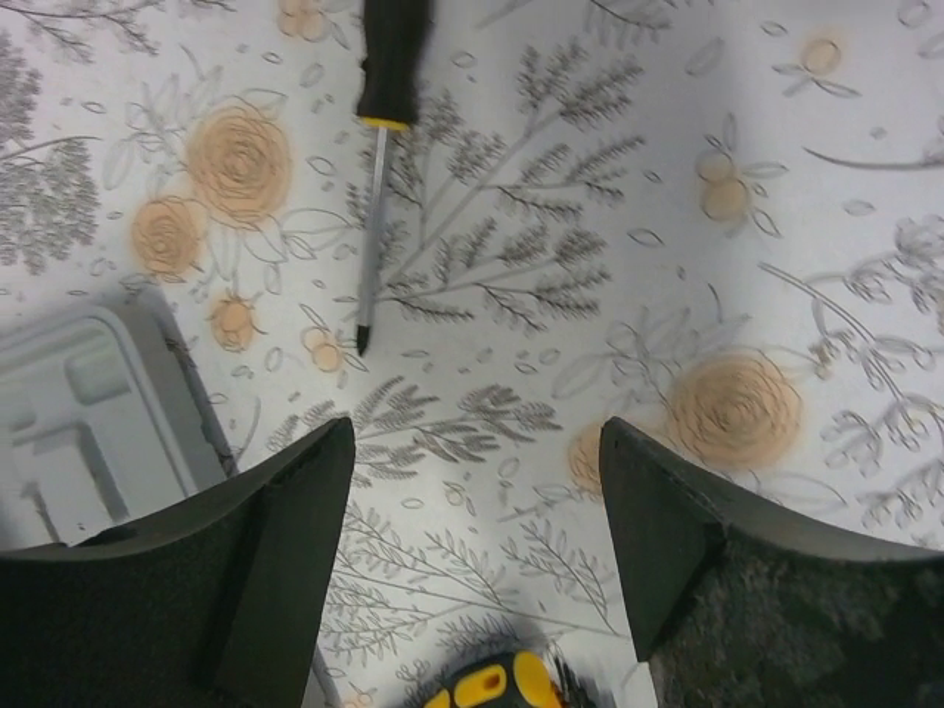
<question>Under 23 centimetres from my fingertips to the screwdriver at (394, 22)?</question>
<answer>Yes.</answer>
